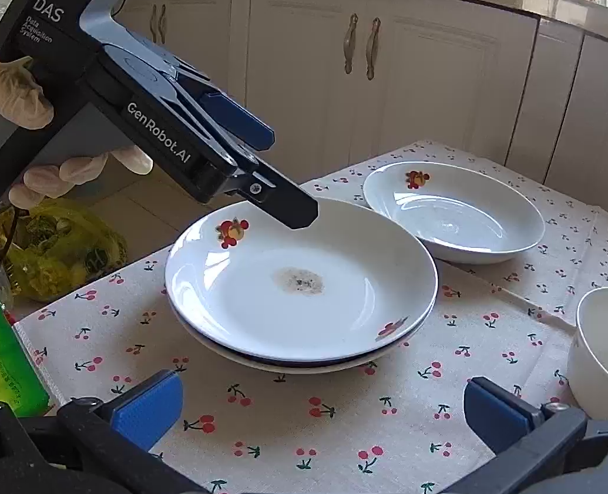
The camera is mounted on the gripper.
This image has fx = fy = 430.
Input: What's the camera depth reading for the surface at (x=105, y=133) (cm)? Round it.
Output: 20
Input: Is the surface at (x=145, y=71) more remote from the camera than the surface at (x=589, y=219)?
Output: no
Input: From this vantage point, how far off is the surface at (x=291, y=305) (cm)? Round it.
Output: 30
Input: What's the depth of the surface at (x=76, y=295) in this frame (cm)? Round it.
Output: 31
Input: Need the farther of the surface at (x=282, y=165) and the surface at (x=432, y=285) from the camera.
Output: surface at (x=282, y=165)
